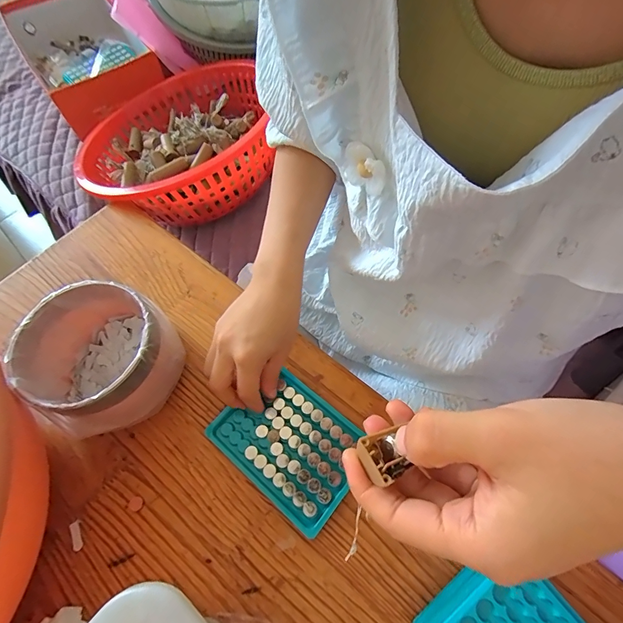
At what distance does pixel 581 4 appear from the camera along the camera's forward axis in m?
0.173

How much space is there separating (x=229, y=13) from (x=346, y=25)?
19.10 inches

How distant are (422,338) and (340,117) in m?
0.204

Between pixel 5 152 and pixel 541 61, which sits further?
pixel 5 152

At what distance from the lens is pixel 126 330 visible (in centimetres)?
37.0

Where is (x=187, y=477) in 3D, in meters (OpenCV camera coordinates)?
(-0.112, 0.150, 0.332)

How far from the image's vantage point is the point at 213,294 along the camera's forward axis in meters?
0.418

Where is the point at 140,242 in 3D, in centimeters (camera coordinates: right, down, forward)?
(-21.0, -8.5, 45.2)

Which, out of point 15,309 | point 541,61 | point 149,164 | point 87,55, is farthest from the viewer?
point 87,55

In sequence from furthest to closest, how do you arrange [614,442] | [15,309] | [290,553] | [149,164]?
[149,164] > [15,309] > [290,553] > [614,442]

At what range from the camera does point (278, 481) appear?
318 mm

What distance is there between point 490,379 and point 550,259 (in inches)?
6.97

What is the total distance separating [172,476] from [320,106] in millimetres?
324

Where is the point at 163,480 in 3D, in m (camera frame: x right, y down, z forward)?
(-0.133, 0.152, 0.330)

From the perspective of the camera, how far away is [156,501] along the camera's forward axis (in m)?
0.321

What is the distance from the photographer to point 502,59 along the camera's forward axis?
19.6cm

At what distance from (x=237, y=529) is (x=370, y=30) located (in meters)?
0.368

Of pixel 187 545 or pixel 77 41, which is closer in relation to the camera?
pixel 187 545

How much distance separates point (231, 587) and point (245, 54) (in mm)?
775

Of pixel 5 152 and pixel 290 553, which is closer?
pixel 290 553

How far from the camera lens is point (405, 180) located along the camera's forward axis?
0.219 metres

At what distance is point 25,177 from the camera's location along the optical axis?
2.297ft

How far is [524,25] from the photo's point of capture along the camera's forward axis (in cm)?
18.6
